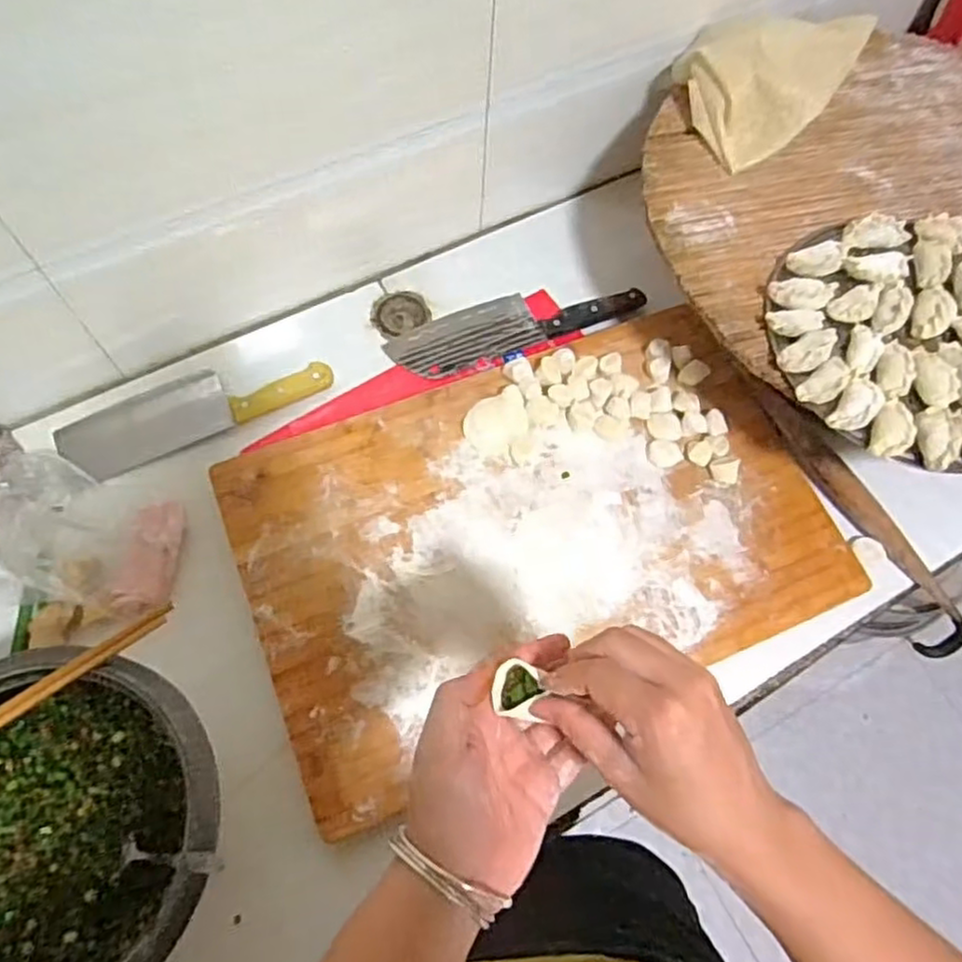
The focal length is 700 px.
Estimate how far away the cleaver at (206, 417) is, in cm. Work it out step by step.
Edge pixels: (73, 463), (323, 362)
True size ≈ 28.7 cm
Size in the image = √((323 - 73)² + (463 - 362)²) = 270 px
Distance = focal length · true size / size in the image = 700 · 28.7 / 270 = 74.4 cm
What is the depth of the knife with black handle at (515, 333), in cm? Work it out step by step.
Edge pixels: (399, 367), (635, 288)
True size ≈ 28.7 cm
Size in the image = √((635 - 399)² + (367 - 288)²) = 249 px
Distance = focal length · true size / size in the image = 700 · 28.7 / 249 = 80.7 cm
